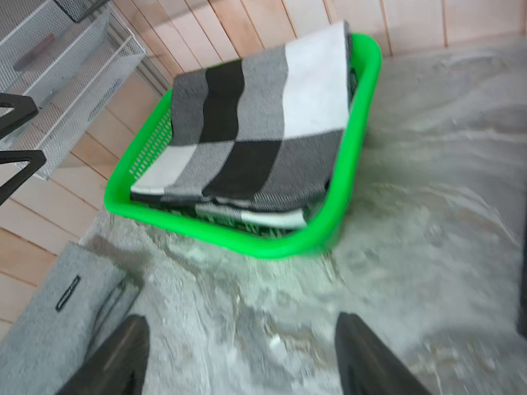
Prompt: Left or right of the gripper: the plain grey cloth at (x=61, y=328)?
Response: left

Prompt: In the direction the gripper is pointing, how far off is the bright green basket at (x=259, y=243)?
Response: 13.1 centimeters

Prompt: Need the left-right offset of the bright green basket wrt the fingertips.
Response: 1.0 centimeters to the right

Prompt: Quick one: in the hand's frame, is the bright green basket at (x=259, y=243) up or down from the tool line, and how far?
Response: 8.0 centimeters down

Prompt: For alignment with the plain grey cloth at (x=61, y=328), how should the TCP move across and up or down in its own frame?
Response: 25.5 centimeters to the left and 28.2 centimeters down

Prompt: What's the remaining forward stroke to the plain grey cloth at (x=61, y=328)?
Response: 20.1 centimeters

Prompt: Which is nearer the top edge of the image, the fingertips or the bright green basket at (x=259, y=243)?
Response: the bright green basket at (x=259, y=243)

